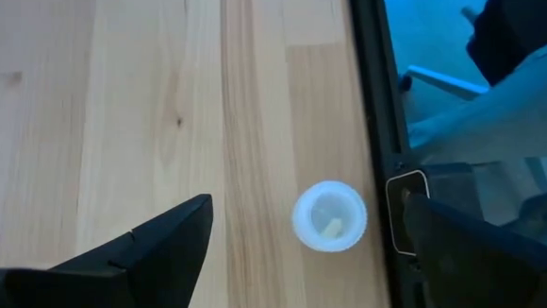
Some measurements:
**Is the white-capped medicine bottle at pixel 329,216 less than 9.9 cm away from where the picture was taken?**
Nope

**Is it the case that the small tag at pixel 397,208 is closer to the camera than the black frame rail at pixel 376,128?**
Yep

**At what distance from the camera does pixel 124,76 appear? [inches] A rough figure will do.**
Roughly 9 in.

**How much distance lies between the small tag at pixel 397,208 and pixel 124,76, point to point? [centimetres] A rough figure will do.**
Looks like 21 cm.

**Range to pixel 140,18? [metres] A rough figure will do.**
Pixel 140,18 sits about 0.24 m away.

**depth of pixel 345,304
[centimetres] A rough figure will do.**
18 cm, roughly.

